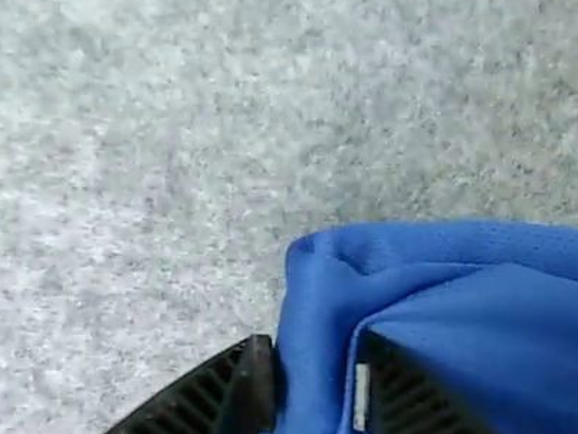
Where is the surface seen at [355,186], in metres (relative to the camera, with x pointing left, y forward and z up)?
(-0.014, 0.136, 0.006)

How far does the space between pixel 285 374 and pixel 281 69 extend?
0.060 m

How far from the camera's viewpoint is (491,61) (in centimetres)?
13.1

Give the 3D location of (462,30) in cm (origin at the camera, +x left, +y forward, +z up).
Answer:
(-3.4, 13.0, 3.7)

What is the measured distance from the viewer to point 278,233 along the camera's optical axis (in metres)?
0.138

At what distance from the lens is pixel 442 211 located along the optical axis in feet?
0.447

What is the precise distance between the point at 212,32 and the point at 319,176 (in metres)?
0.035

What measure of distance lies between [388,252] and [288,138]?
3.1cm

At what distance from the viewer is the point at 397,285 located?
0.417ft

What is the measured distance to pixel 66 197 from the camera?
0.136m

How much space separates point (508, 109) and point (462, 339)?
0.047 m

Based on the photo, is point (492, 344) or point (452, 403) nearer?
point (452, 403)

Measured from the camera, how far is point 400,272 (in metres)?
0.127

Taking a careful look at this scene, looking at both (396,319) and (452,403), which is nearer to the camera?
(452,403)

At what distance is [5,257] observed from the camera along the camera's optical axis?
138 millimetres

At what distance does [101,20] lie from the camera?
130 mm

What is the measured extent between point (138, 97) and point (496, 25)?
72 millimetres

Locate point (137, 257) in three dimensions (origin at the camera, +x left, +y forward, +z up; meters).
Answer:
(0.032, 0.139, -0.009)

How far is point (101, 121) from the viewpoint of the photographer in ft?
0.437
